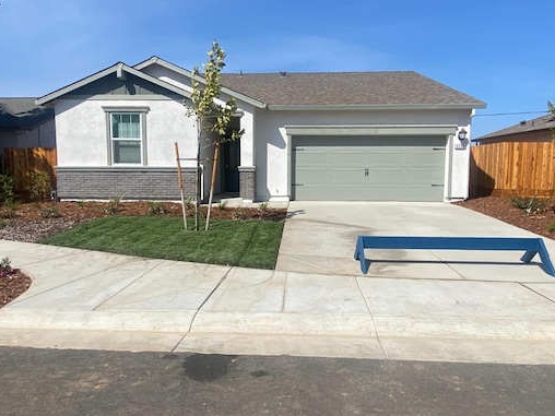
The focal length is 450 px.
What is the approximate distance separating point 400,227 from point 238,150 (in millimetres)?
9413

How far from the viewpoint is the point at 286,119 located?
54.0ft

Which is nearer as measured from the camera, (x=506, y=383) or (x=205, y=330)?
(x=506, y=383)

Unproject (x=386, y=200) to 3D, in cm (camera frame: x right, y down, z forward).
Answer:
(400, -28, 1667)

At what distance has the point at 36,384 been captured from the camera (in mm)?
3861

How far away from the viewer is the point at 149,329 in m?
5.29

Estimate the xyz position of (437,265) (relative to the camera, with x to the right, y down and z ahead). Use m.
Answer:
(2.79, 1.01, 7.89)

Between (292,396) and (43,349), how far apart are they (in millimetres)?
2694

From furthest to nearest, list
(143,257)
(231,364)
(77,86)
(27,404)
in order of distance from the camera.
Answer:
1. (77,86)
2. (143,257)
3. (231,364)
4. (27,404)

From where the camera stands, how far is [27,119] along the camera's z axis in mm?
20768

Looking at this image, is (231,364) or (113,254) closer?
(231,364)

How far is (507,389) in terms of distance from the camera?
3.82m

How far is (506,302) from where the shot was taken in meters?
5.96

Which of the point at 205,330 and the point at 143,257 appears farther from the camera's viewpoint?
the point at 143,257

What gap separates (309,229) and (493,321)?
601 centimetres

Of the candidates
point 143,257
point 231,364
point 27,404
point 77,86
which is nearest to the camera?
point 27,404

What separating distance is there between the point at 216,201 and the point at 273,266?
8.27m

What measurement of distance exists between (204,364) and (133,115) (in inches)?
490

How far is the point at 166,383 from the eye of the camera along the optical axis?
388 cm

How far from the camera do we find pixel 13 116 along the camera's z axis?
20.6 meters

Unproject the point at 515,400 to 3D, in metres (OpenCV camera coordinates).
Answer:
(1.91, 1.55, 3.64)

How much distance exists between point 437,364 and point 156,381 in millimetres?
2599

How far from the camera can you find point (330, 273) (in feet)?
24.3
